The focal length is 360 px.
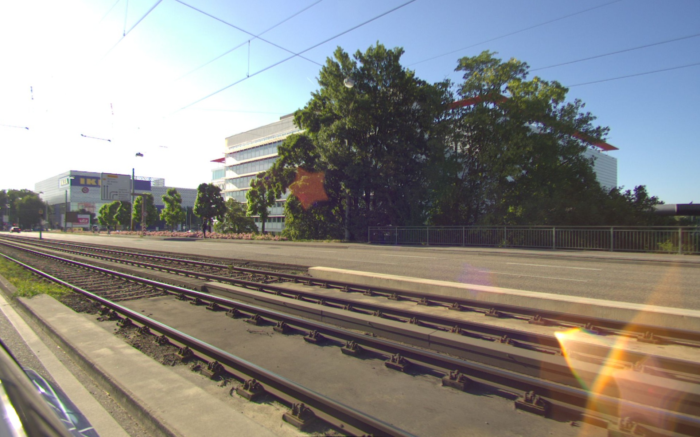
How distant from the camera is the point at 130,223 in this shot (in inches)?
2732

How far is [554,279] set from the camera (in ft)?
33.0

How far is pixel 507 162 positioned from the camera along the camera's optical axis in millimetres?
24108

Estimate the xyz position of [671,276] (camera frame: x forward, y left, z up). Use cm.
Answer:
(1085, -973, -171)

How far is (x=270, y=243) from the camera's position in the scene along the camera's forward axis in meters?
31.5

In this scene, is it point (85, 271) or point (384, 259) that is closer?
point (85, 271)

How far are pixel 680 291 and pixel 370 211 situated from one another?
24727 mm

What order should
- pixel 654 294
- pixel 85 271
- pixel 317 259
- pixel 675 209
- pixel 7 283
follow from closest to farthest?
pixel 654 294 → pixel 7 283 → pixel 85 271 → pixel 317 259 → pixel 675 209

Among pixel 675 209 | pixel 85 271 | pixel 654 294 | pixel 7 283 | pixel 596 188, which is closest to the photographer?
pixel 654 294

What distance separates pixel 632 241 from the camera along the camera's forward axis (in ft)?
67.4

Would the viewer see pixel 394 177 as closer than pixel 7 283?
No

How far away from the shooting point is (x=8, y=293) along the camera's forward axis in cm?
713

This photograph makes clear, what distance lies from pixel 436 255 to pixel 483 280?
9118 mm

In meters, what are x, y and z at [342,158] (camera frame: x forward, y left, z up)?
(26.81, 0.15, 4.18)

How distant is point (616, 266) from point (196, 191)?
42270 millimetres

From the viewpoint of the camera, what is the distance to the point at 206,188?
4471cm

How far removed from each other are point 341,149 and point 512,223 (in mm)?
14310

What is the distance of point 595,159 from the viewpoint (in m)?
24.1

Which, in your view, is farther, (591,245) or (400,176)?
(400,176)

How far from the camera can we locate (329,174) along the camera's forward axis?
26.5 m

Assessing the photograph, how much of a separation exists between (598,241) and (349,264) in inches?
614

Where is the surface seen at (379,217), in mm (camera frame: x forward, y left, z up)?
(26529, -2551, -39)

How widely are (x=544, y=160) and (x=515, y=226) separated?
4.51 metres
